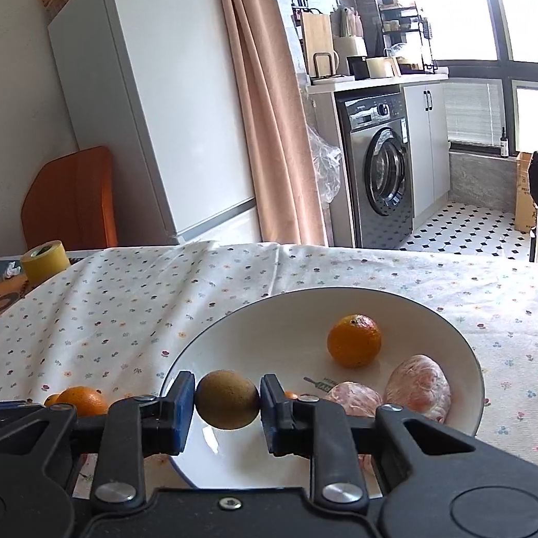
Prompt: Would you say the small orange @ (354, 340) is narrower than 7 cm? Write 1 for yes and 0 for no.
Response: 1

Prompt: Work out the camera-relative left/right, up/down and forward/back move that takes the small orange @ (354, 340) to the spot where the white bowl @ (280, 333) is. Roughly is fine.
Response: 5 cm to the left, then 0 cm up, then 4 cm forward

